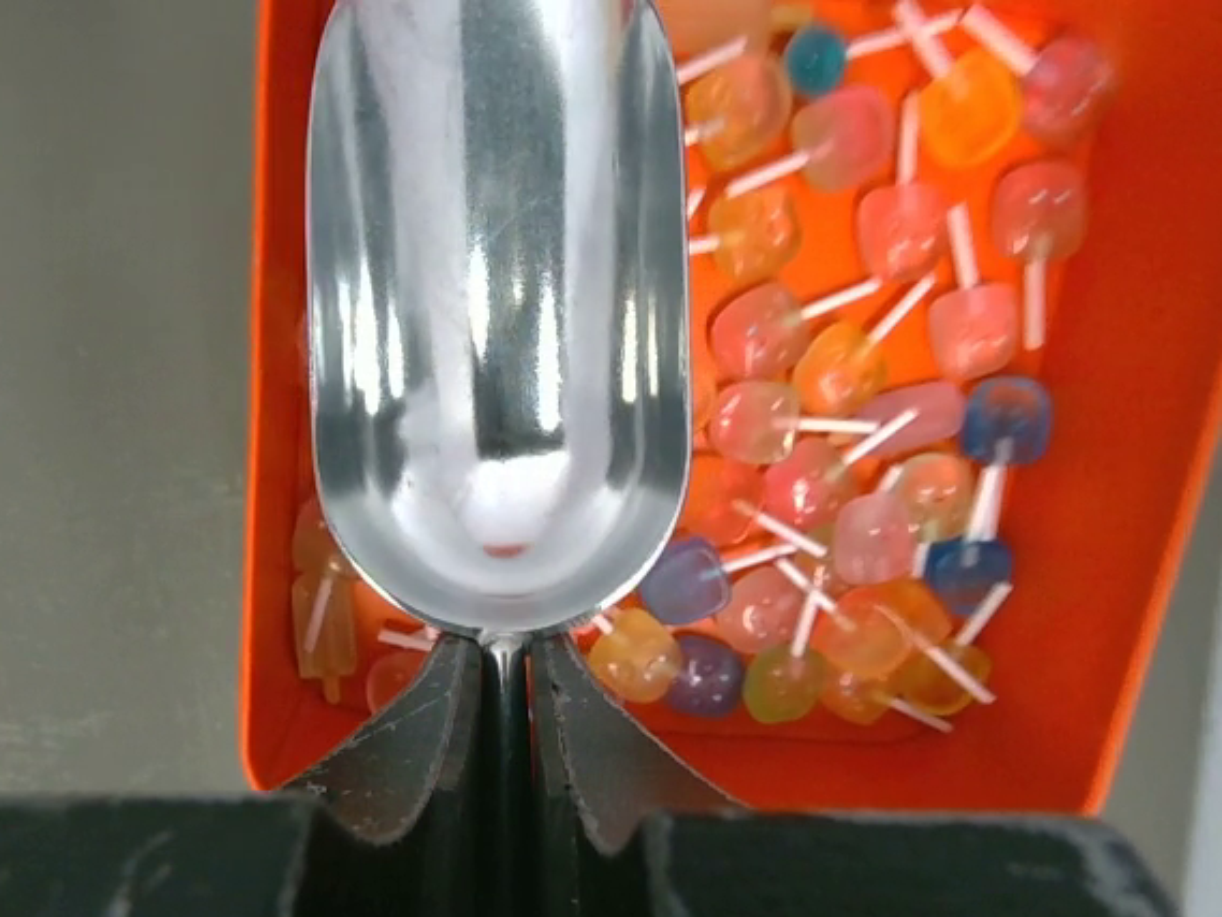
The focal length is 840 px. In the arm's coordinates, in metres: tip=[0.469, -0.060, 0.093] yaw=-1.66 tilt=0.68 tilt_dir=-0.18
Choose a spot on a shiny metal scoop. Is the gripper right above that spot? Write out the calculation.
Shiny metal scoop: at (499, 241)
Spot straight below the gripper: (497, 553)
Offset right in the image ~ -0.004 m
Offset up in the image ~ 0.064 m
Image right, in the arm's axes = (cos(yaw), sin(yaw)) = (cos(-1.66), sin(-1.66)) = (-0.089, -0.996)
Image up, in the arm's axes = (-sin(yaw), cos(yaw)) = (0.996, -0.089)
Move = offset right * image right + offset up * image up = -0.004 * (-0.089, -0.996) + 0.064 * (0.996, -0.089) = (0.064, -0.002) m
New position = tip + move = (0.469, -0.060) + (0.064, -0.002) = (0.533, -0.062) m
Distance to move = sqrt(0.064**2 + (-0.002)**2) = 0.064 m
Lined up (within 0.02 m)? 0.064 >= 0.02, so no
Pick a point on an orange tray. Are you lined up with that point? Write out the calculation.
Orange tray: at (1100, 514)
Spot straight below the gripper: (497, 553)
Offset right in the image ~ 0.133 m
Offset up in the image ~ 0.016 m
Image right, in the arm's axes = (cos(yaw), sin(yaw)) = (cos(-1.66), sin(-1.66)) = (-0.089, -0.996)
Image up, in the arm's axes = (-sin(yaw), cos(yaw)) = (0.996, -0.089)
Move = offset right * image right + offset up * image up = 0.133 * (-0.089, -0.996) + 0.016 * (0.996, -0.089) = (0.004, -0.134) m
New position = tip + move = (0.469, -0.060) + (0.004, -0.134) = (0.473, -0.194) m
Distance to move = sqrt(0.004**2 + (-0.134)**2) = 0.134 m
Lined up (within 0.02 m)? 0.134 >= 0.02, so no
